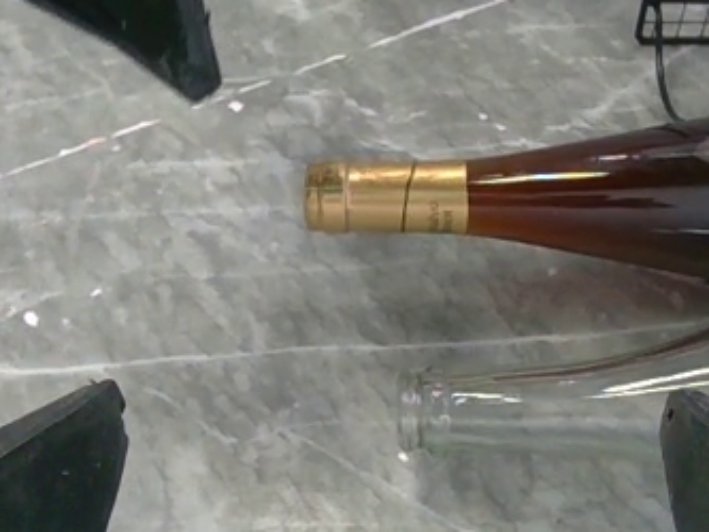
**Suppose a hand passes sideways just in front of the lens, blocking the gold foil cap located at 365,196 later than the bottle located at 673,196. From which side, right or left, did it enter?**
right

**If the image were rotated 180 degrees, which side of the bottle located at 673,196 would the gold foil cap located at 365,196 be on, left or right?**
right

